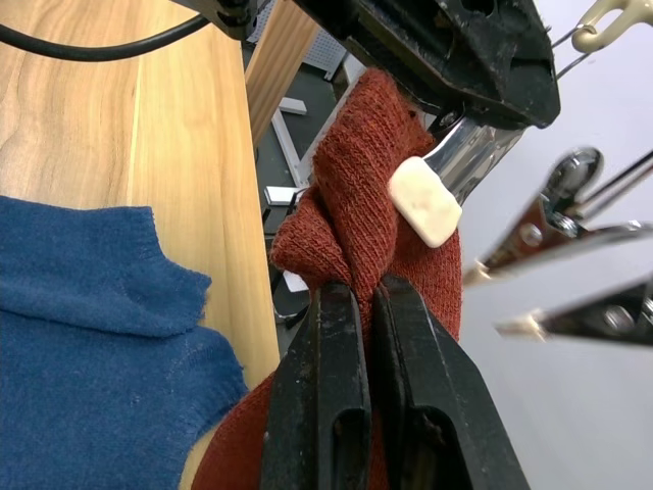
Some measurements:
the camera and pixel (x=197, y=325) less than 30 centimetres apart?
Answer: yes
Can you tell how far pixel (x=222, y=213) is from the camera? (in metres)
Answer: approx. 0.31 metres
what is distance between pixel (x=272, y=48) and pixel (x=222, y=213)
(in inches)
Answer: approx. 8 inches
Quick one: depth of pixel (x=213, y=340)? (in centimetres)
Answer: approx. 25 centimetres
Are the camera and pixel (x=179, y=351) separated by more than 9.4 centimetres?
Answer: yes
